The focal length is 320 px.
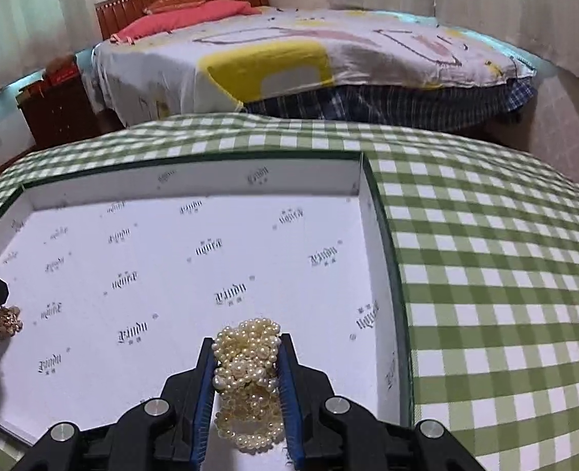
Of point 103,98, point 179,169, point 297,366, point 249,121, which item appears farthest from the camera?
point 103,98

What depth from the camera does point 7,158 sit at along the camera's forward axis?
1.63 meters

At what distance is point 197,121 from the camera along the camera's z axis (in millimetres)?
389

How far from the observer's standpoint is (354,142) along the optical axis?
283 mm

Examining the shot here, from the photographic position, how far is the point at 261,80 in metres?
0.43

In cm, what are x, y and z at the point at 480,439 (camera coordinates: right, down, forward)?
(9.5, 9.0, 10.4)

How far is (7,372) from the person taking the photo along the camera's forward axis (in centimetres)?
12.3

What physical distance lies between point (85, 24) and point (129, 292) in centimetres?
235.9

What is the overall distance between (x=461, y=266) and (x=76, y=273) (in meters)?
0.26

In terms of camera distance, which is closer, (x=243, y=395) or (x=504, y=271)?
(x=243, y=395)

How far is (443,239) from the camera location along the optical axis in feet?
0.66

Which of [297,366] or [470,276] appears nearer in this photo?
[297,366]

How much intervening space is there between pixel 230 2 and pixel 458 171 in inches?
85.54

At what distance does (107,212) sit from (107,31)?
7.498ft

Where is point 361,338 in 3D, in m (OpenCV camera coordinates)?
(0.037, 0.050, 0.147)

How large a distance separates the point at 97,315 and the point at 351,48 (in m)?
0.56

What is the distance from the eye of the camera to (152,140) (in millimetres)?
334

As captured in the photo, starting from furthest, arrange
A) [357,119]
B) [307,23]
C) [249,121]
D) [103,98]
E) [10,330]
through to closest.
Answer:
[103,98] → [307,23] → [357,119] → [249,121] → [10,330]

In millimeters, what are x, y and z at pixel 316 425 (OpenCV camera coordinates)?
(8, 47, 69)

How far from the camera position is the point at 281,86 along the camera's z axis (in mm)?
452

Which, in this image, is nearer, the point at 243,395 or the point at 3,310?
the point at 243,395

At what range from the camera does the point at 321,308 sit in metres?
0.16

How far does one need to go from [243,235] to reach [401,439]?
16.0 cm
